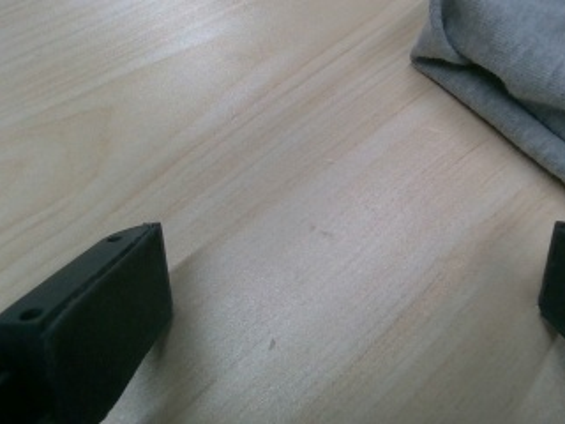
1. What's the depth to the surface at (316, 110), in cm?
~12.6 centimetres
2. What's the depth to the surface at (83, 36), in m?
~0.150 metres
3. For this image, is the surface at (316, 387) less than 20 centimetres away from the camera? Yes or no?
yes
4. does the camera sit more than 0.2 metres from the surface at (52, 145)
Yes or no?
no
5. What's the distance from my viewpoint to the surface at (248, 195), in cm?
~11.3 centimetres
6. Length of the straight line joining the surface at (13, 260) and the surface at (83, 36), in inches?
~3.5 inches
